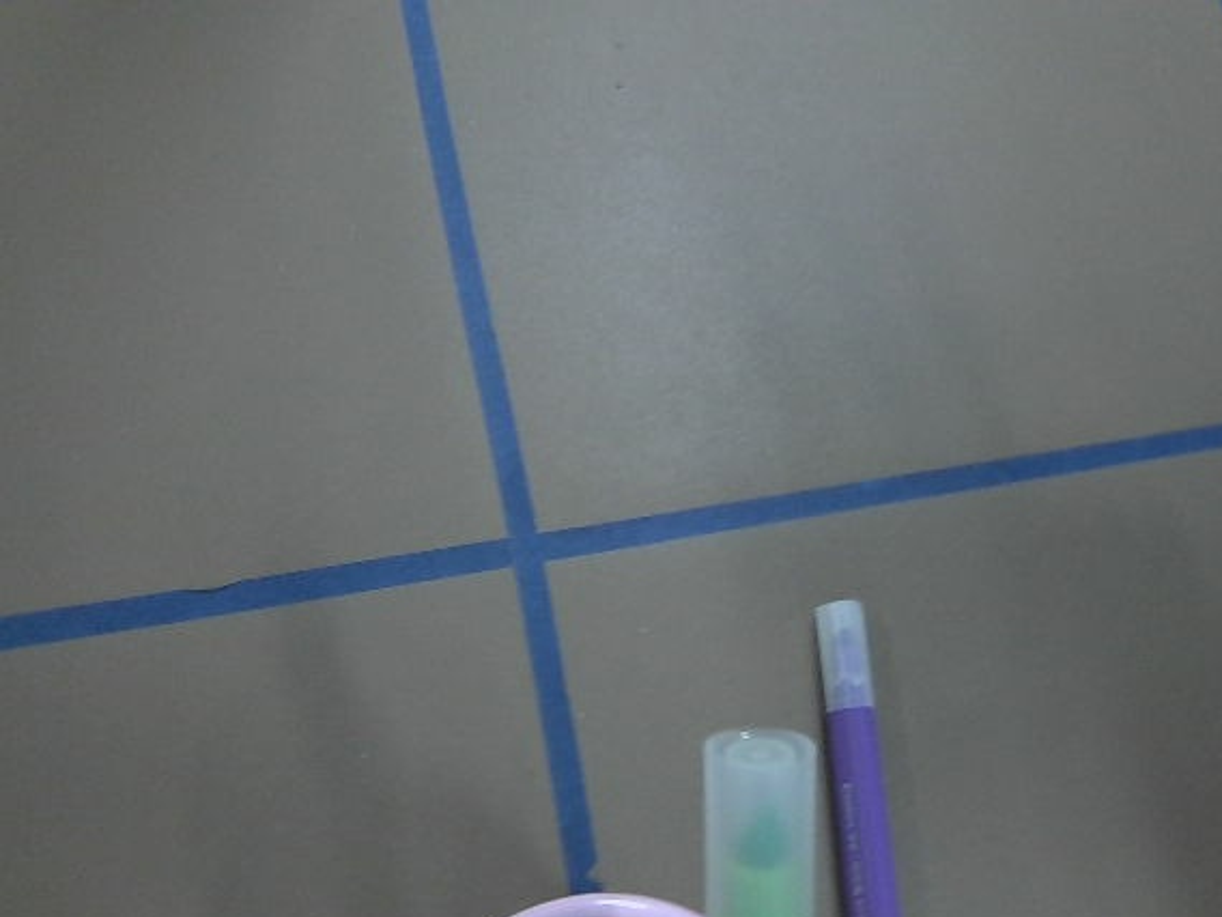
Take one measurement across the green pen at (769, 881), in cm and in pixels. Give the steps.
Actual span ≈ 1.6 cm
Edges: (706, 881), (812, 881)
Span in pixels = 812 - 706 = 106 px
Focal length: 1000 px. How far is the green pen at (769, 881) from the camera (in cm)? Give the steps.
Depth = focal length × actual span / span in pixels = 1000 × 1.6 / 106 = 15.1 cm
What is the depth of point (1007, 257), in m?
0.414
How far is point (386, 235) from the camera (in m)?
0.360
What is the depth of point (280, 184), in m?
0.359
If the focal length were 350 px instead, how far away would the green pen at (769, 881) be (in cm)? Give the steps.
Depth = focal length × actual span / span in pixels = 350 × 1.6 / 106 = 5.3 cm
